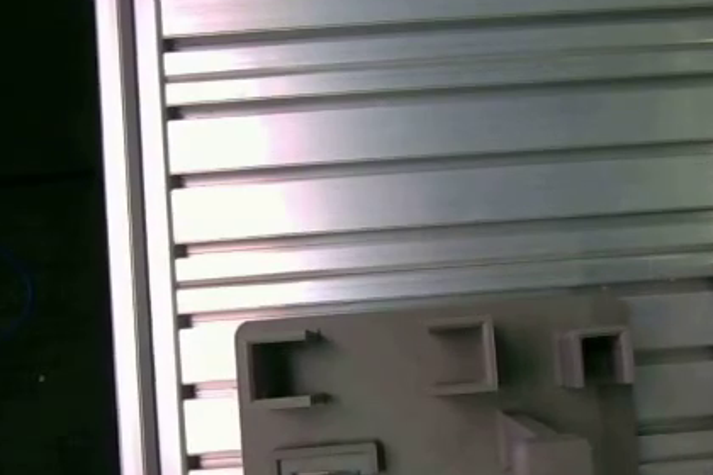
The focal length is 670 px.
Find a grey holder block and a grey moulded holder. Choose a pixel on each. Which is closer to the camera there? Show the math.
Grey holder block: at (552, 463), depth ~ 23.5 cm
Grey moulded holder: at (465, 348), depth ~ 37.2 cm
Depths: 23.5 < 37.2
Answer: grey holder block
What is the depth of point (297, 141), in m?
0.384
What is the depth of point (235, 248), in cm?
38.2
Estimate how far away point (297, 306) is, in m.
0.382
